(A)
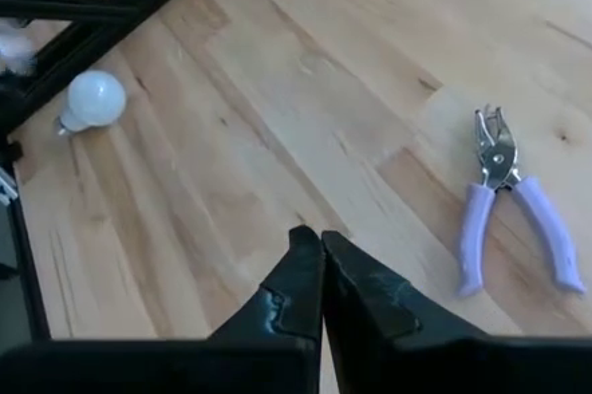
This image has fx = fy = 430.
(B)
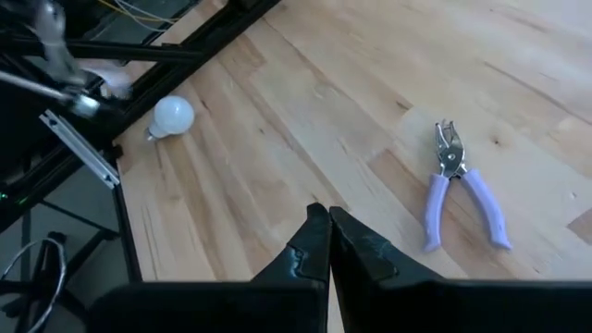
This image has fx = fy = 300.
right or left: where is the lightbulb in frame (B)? left
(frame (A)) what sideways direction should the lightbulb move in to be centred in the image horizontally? right
